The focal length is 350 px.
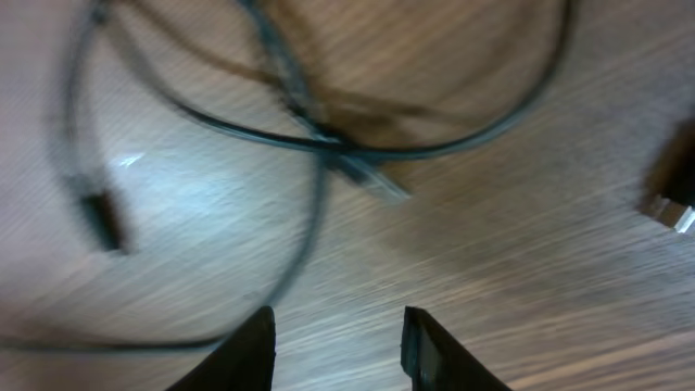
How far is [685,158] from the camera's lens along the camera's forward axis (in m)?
0.099

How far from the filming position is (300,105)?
0.121m

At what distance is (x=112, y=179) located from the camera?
14.8cm

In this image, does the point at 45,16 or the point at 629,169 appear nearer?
the point at 629,169

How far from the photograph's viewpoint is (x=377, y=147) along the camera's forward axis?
119 mm

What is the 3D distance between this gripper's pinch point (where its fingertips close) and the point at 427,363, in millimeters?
27

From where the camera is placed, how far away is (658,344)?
0.116m

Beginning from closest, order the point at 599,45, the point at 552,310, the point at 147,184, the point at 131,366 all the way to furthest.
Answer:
the point at 599,45
the point at 552,310
the point at 147,184
the point at 131,366

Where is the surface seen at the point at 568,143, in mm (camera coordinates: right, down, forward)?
(68, -15, 105)

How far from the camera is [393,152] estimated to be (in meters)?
0.118

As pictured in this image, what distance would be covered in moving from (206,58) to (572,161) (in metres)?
0.125

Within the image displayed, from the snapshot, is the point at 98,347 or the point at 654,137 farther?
the point at 98,347

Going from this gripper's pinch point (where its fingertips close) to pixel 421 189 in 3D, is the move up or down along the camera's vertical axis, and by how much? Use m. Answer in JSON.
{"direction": "up", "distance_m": 0.037}

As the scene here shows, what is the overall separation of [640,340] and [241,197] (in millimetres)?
148

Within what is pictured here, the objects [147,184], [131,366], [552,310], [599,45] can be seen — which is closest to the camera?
[599,45]

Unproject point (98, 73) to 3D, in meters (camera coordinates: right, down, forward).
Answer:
(-0.095, -0.047, 0.135)

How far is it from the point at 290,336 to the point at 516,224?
0.100 m

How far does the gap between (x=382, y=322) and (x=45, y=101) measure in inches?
6.51

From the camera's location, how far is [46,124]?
14.8cm

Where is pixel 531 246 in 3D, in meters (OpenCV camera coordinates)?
(0.062, 0.017, 0.116)

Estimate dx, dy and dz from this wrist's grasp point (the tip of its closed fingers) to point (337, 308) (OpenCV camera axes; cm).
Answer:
(-0.3, 1.1, 4.5)

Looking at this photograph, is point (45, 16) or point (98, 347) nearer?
point (45, 16)

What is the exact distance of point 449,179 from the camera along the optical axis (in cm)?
11.6

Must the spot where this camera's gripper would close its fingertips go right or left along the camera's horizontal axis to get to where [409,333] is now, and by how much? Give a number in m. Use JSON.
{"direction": "right", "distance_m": 0.018}

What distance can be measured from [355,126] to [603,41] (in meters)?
0.074

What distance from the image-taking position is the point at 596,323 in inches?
4.66
